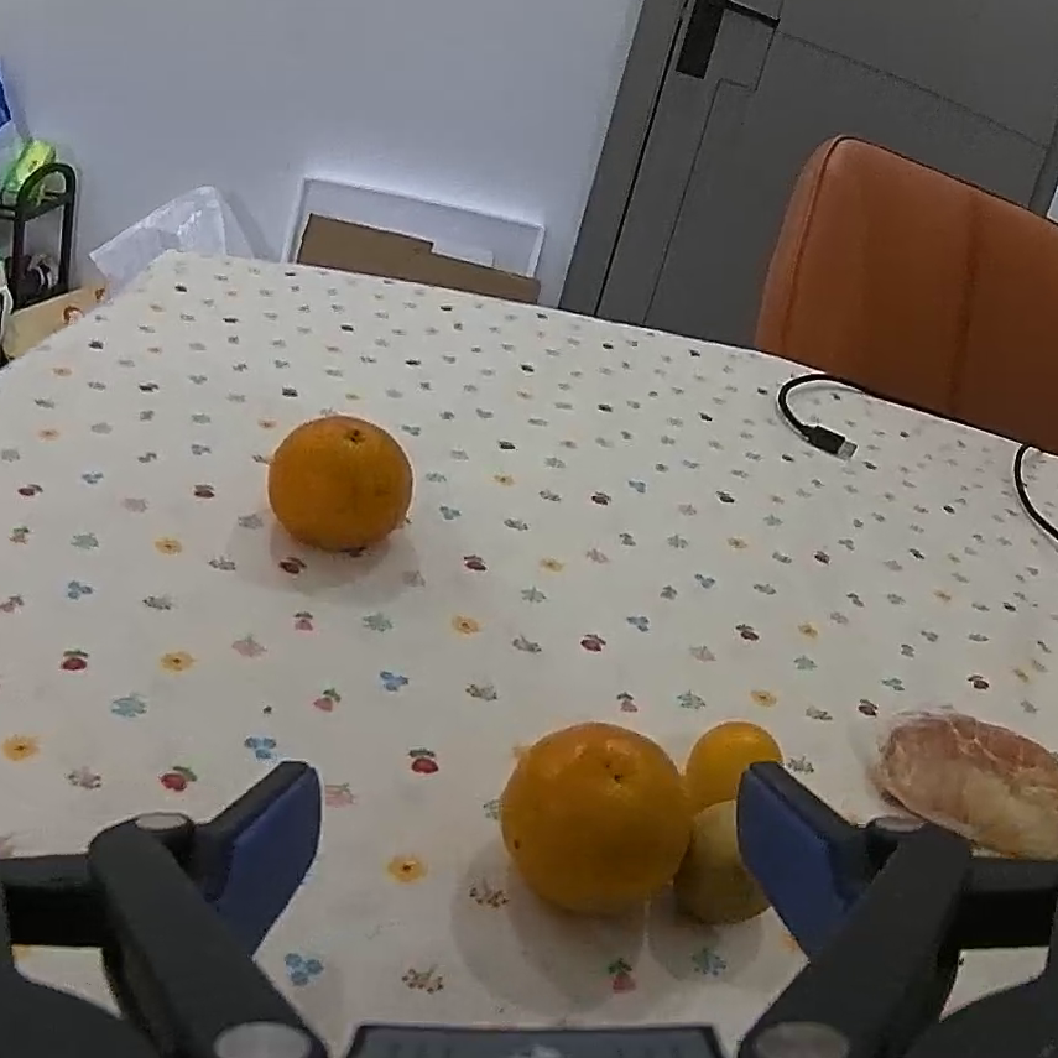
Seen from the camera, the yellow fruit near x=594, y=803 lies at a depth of 7 inches.
